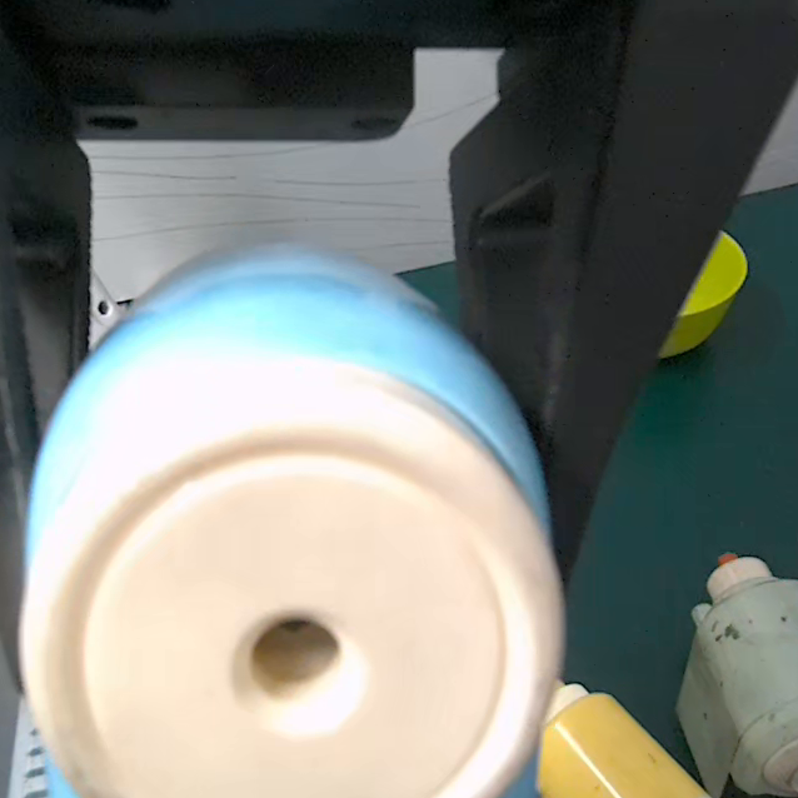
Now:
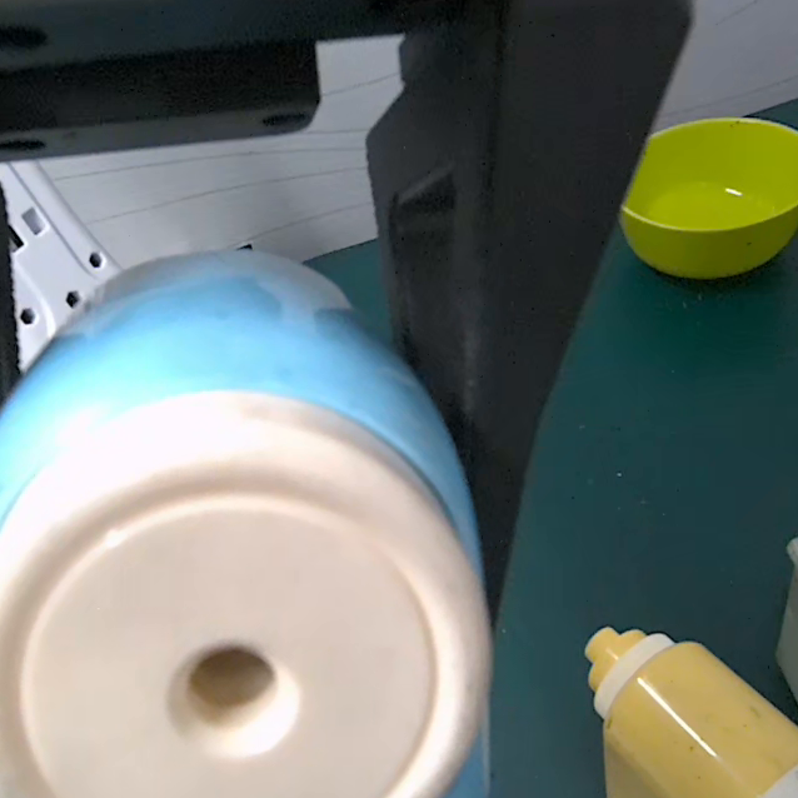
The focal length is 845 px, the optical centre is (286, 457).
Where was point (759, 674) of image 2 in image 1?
[660, 726]
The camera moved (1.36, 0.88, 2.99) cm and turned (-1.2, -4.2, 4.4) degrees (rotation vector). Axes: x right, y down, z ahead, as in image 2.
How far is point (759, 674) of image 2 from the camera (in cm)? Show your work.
In image 1: (660, 726)
Lens distortion: small, but non-square pixels can throw off triangulation
Depth ≈ 35.5 cm
